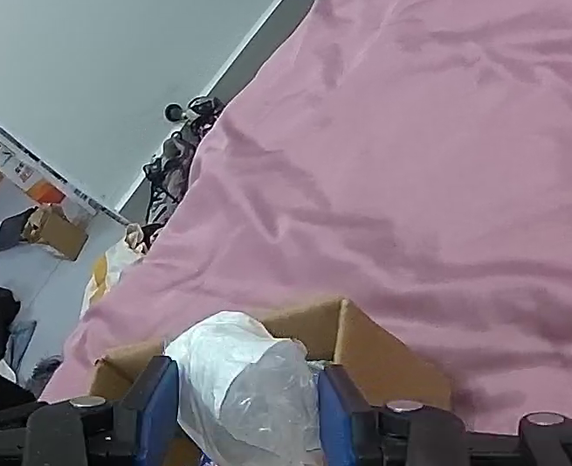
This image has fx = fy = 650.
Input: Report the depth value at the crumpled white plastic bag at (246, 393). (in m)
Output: 0.132 meters
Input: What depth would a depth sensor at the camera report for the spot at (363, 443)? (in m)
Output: 0.096 meters
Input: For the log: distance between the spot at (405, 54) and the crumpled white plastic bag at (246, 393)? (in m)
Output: 0.344 meters
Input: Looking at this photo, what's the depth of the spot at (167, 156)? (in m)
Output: 1.363 meters
